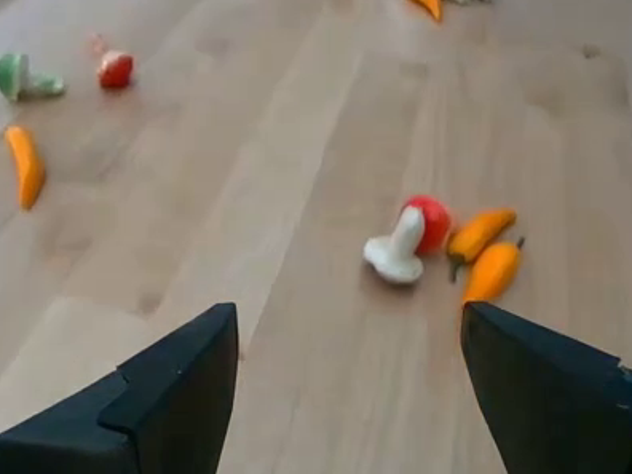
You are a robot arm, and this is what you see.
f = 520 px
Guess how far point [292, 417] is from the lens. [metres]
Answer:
0.210 metres
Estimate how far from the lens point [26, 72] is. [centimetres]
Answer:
31.1 centimetres
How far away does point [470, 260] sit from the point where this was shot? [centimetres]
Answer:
26.4 centimetres
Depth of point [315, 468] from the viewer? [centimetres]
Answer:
19.8 centimetres
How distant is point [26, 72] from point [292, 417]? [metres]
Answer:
0.262 metres
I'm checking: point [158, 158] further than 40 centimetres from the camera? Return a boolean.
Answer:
false
